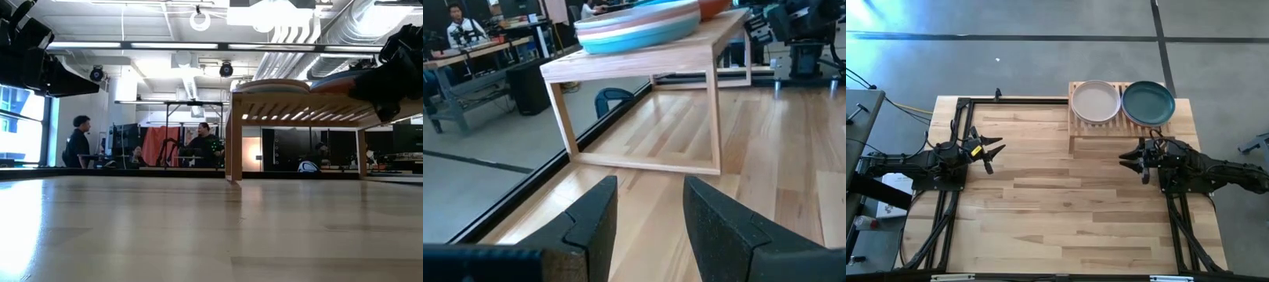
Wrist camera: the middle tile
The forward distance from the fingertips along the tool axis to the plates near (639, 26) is 27.3 cm.
